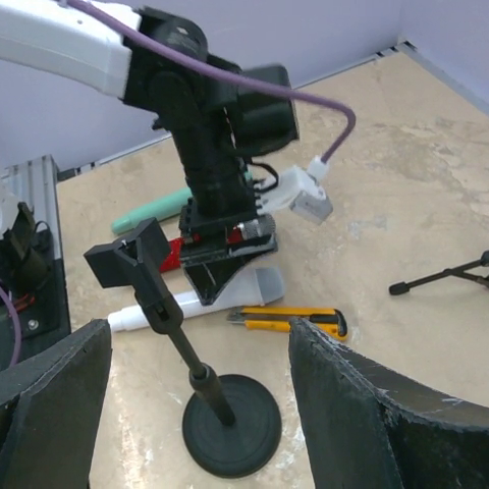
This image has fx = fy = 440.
**hmm, the orange utility knife... left of my hand or right?**
right

**Approach-axis distance from fingertips to the orange utility knife, please. No need to be exact.**
approx. 0.23 m

